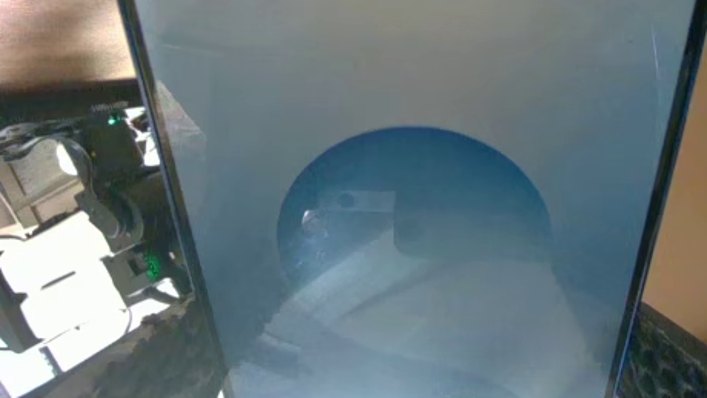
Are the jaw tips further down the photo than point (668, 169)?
Yes.
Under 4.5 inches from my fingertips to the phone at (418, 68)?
Yes.
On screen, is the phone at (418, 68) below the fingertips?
No.
